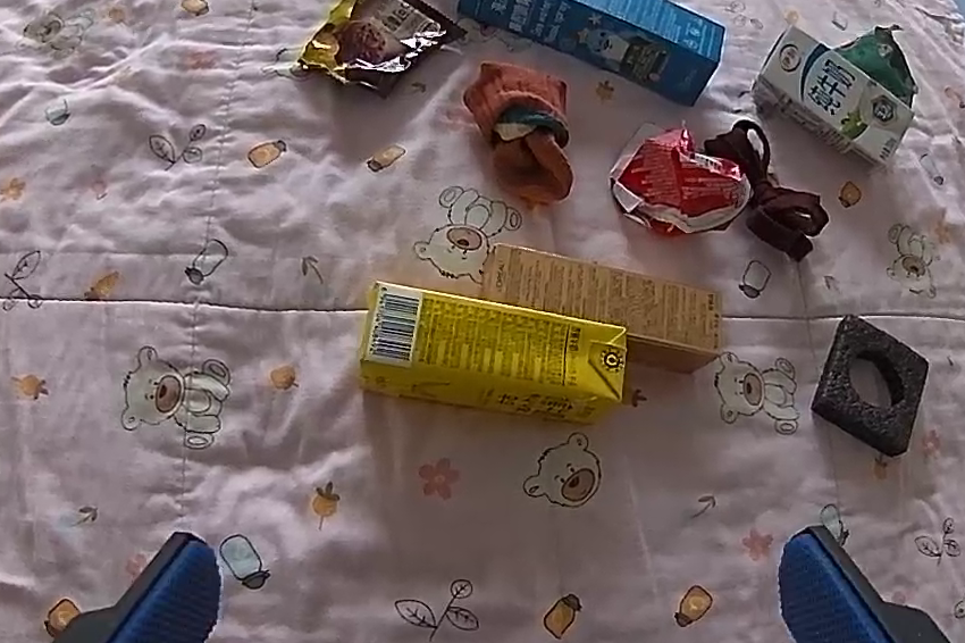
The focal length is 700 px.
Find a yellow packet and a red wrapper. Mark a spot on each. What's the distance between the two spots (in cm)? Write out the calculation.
Yellow packet: at (429, 345), depth ~ 30.8 cm
Red wrapper: at (669, 186), depth ~ 37.9 cm
Offset across the image ~ 15.5 cm
Depth offset = 37.9 - 30.8 = 7.1 cm
Total distance = sqrt(offset across the image**2 + depth offset**2) = sqrt(15.5**2 + 7.1**2) = 17.0 cm
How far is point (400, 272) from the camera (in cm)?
36.5
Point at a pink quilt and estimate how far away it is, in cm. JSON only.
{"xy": [95, 253], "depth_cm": 33.6}
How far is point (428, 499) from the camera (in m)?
0.329
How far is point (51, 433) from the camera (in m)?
0.299
